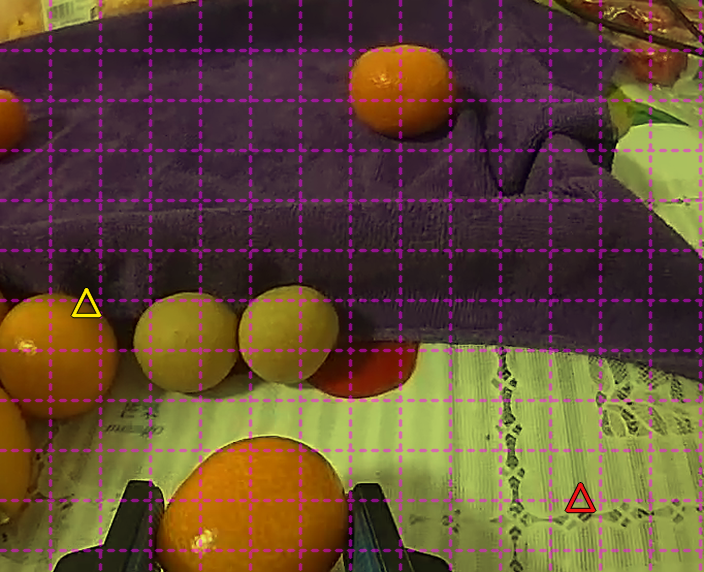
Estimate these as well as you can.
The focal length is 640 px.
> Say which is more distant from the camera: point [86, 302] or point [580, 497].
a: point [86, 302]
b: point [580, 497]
a
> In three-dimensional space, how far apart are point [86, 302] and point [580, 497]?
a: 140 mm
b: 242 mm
a
